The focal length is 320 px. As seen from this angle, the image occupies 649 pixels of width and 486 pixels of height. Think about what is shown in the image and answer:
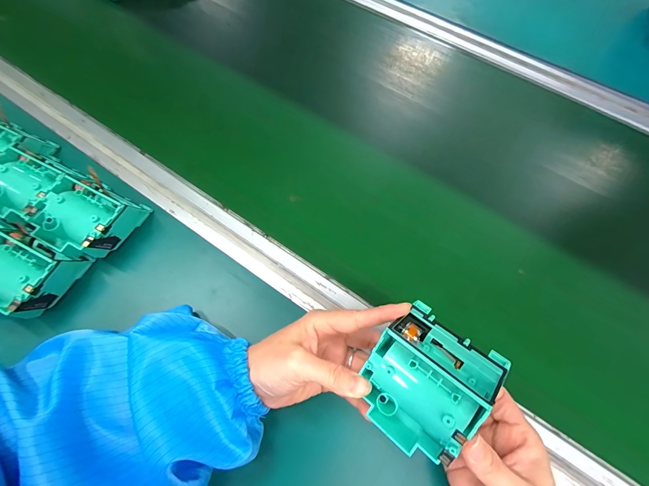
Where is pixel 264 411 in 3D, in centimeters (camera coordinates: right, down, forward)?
(-4.7, 13.1, 25.0)

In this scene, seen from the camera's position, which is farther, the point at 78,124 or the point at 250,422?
the point at 78,124

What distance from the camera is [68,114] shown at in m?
0.401

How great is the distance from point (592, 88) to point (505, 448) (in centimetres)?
49.0

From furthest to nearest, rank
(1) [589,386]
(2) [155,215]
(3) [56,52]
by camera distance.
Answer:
(1) [589,386]
(3) [56,52]
(2) [155,215]

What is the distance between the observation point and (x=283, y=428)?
0.270 m

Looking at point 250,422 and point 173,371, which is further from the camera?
point 250,422

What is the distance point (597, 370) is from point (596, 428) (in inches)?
4.12

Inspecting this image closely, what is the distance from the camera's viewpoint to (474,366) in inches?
8.18

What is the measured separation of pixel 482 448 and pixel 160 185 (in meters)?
0.380

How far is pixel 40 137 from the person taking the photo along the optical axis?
0.374 meters

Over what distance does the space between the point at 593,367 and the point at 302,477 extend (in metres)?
0.657

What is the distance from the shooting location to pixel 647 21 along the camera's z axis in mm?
523

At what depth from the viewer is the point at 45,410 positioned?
0.202 m

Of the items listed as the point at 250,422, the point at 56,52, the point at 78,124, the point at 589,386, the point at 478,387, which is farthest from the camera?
the point at 589,386

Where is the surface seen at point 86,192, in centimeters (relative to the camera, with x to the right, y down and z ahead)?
(-23.9, -5.1, 32.2)

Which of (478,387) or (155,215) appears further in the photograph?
(155,215)

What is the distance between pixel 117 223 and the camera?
312 mm

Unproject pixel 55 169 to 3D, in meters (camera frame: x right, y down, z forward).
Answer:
(-0.297, -0.082, 0.355)

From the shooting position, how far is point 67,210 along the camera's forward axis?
31.1 centimetres

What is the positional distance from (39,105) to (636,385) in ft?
3.411

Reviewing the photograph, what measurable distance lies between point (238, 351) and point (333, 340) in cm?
7.5

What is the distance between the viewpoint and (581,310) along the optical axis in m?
0.705
